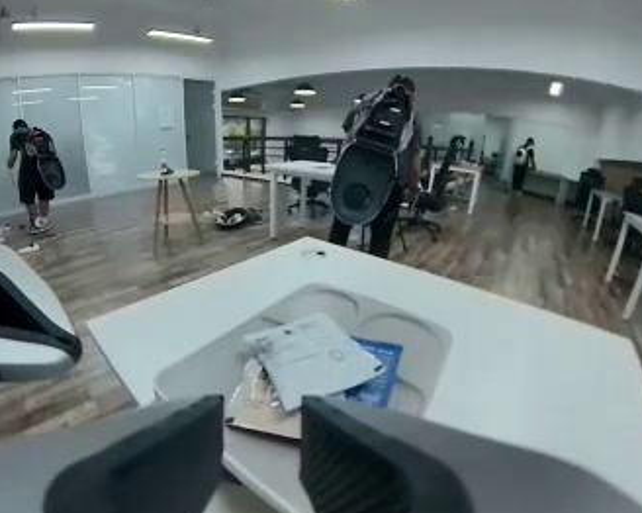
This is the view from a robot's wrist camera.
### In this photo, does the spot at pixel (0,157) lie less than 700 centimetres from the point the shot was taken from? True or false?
true

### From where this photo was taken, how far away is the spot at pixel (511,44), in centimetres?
299.4 centimetres or so.

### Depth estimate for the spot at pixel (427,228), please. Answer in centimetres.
Roughly 346.3 centimetres.

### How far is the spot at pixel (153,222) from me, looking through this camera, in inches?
That's 124.8 inches.

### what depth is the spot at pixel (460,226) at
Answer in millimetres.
The depth is 3885 millimetres.

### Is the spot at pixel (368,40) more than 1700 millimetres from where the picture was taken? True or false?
true

